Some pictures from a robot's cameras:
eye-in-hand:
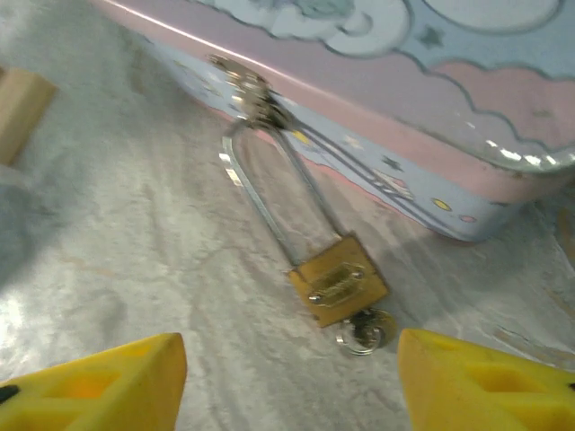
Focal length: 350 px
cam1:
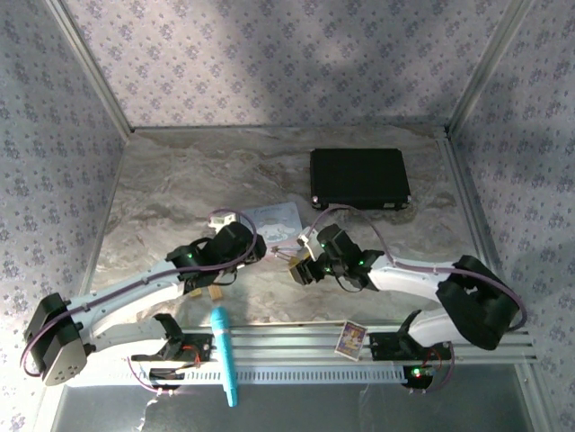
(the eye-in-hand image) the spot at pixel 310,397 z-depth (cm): 13
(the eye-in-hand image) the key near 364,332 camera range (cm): 13
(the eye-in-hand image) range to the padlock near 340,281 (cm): 12
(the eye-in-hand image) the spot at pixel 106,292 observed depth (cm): 17
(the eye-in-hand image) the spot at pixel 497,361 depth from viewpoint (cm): 7
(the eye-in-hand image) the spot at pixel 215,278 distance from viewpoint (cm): 16
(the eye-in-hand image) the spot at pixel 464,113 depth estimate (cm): 7
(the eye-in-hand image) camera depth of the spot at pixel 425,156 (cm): 7
